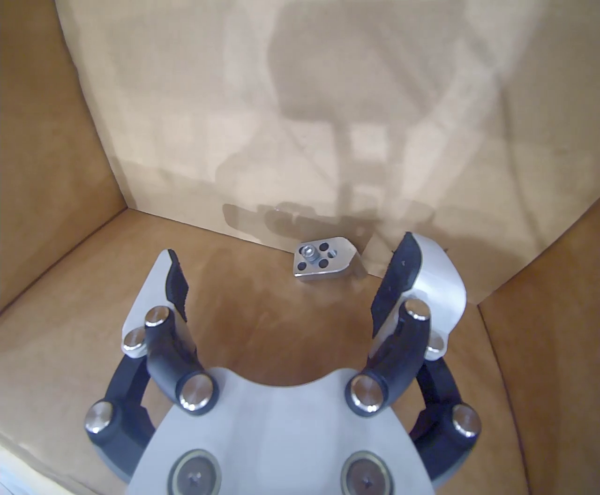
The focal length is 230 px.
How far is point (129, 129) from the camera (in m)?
0.136
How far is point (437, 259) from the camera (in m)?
0.080
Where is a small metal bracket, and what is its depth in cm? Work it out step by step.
Pixel: (324, 258)
Edge pixels: (294, 260), (360, 256)
Span in pixels = sqrt((360 - 294)^2 + (260 - 256)^2) = 66 px
Physical span: about 4.3 cm
Distance = focal length * physical span / span in pixels = 230 * 4.3 / 66 = 15.0 cm
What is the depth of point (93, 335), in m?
0.117
